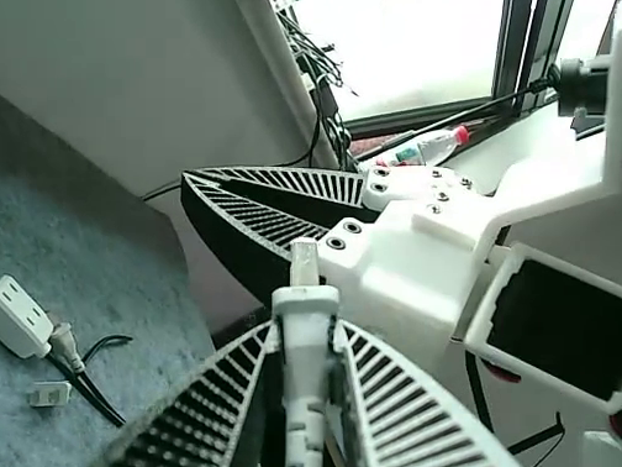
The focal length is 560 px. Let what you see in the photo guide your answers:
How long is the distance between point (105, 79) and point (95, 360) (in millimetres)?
290

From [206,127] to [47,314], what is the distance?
36.8 centimetres

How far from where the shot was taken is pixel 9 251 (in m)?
0.43

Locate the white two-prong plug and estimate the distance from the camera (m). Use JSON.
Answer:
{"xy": [67, 347], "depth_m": 0.409}

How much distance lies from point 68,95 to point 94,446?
1.150ft

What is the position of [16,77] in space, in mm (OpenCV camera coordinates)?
(-272, -144, 530)

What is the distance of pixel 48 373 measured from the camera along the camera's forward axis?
1.293ft

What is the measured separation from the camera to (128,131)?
0.66 meters

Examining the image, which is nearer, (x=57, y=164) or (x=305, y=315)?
(x=305, y=315)

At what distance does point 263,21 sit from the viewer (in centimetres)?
57.0

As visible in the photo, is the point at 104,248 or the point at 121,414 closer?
the point at 121,414

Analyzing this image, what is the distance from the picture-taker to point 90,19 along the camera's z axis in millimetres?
521

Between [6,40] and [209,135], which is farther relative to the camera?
[209,135]

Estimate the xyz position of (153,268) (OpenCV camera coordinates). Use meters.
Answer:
(-0.192, 0.043, 0.683)

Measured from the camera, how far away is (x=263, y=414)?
116 mm

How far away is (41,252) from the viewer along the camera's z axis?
1.545ft

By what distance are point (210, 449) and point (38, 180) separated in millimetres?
505

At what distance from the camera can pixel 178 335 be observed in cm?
64.7
